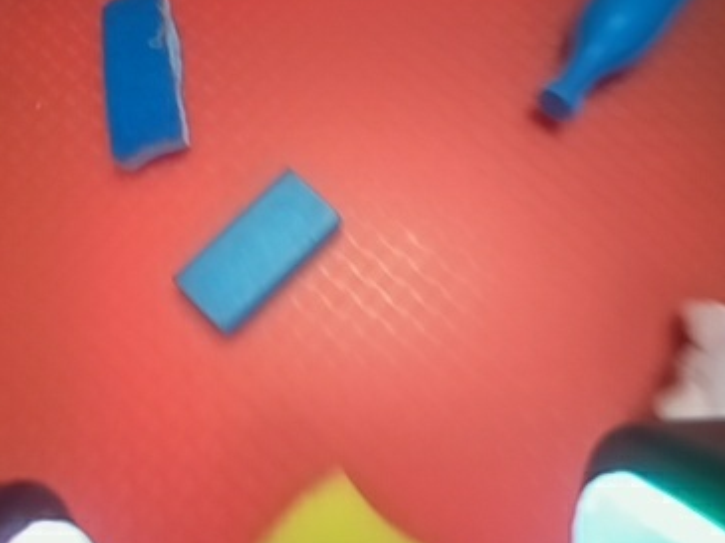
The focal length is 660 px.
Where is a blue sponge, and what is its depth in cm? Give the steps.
Pixel: (281, 229)
Edge pixels: (200, 309), (315, 193)
Span in the image = sqrt((315 - 200)**2 + (309 - 193)**2) = 163 px
Actual span ~ 6.1 cm
Depth = focal length * actual span / span in the image = 660 * 6.1 / 163 = 24.7 cm
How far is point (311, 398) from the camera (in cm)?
24.7
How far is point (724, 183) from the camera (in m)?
0.270
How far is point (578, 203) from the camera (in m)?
0.265
